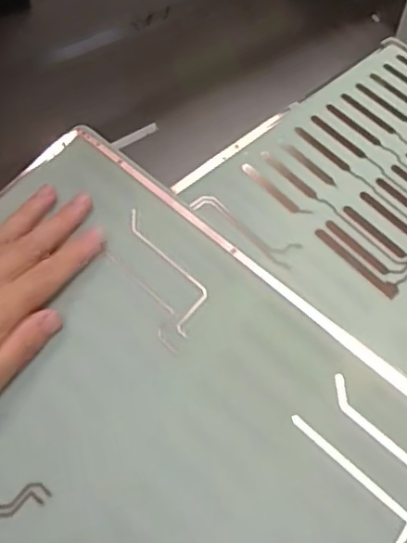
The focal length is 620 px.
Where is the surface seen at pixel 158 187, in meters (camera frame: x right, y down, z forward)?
(-0.029, -0.057, 0.404)

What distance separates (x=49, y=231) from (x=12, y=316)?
58 mm

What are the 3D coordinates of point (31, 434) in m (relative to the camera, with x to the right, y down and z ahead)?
(-0.092, 0.084, 0.356)

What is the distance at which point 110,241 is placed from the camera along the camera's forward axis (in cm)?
38.6

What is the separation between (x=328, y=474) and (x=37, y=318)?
176 mm

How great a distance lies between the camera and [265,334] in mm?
362

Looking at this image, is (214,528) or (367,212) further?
(367,212)

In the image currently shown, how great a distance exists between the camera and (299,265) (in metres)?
0.417

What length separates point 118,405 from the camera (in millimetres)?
358

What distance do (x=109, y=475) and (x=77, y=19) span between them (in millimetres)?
1126

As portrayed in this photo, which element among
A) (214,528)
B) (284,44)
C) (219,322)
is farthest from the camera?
(284,44)

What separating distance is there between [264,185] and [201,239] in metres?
0.085

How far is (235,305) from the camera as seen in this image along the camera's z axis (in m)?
0.369

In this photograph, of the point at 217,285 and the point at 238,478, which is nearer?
the point at 238,478

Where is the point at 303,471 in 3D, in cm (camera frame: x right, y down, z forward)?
(5.1, 9.7, 33.6)

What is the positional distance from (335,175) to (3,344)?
0.830 ft

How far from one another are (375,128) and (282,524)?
0.953 feet

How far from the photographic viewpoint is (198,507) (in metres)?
0.337

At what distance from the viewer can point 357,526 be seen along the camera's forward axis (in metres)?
0.324

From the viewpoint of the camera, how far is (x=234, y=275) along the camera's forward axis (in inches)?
14.78

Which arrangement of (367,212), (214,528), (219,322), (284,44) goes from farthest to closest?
(284,44) > (367,212) > (219,322) > (214,528)

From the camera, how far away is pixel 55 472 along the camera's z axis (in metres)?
0.349
